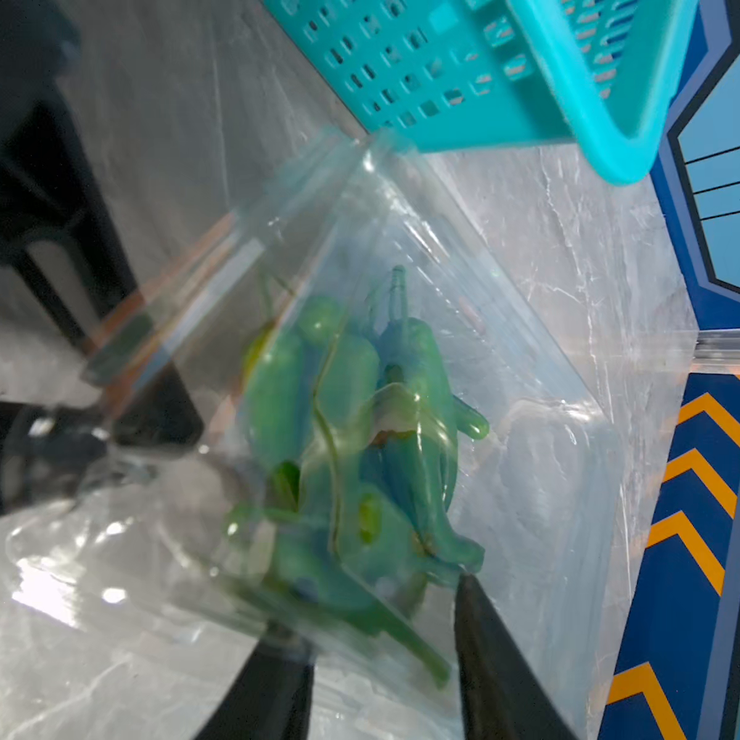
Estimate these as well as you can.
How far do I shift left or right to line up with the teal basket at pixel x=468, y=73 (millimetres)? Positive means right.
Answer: 27
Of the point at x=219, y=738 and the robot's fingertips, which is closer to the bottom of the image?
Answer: the point at x=219, y=738
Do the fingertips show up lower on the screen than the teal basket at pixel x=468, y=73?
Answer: yes
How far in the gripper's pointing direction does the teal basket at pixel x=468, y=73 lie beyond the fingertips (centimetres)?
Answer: 10.4
